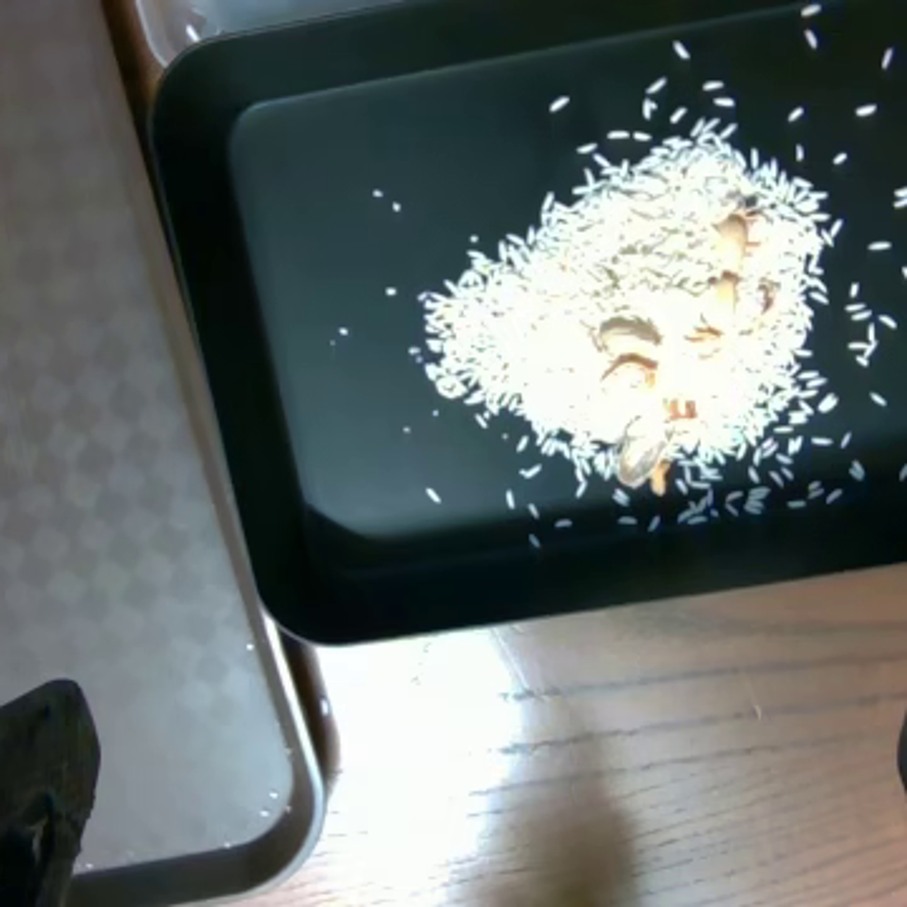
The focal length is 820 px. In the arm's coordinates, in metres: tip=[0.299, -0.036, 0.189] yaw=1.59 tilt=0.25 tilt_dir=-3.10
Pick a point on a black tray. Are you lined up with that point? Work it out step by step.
Black tray: pixel (391, 99)
Where the gripper would land: (487, 448)
Error right in the image ≈ -0.033 m
Error up in the image ≈ 0.117 m
Image right, in the arm's axes = (cos(yaw), sin(yaw)) = (cos(1.59), sin(1.59)) = (-0.019, 1.000)
Image up, in the arm's axes = (-sin(yaw), cos(yaw)) = (-1.000, -0.019)
Move = error right × image right + error up × image up = -0.033 × (-0.019, 1.000) + 0.117 × (-1.000, -0.019) = (-0.116, -0.035) m
Target = tip + move = (0.299, -0.036) + (-0.116, -0.035) = (0.183, -0.071) m
Length of the move = √((-0.116)² + (-0.035)²) = 0.121 m
Lined up (within 0.02 m)? 0.121 ≥ 0.02, so no
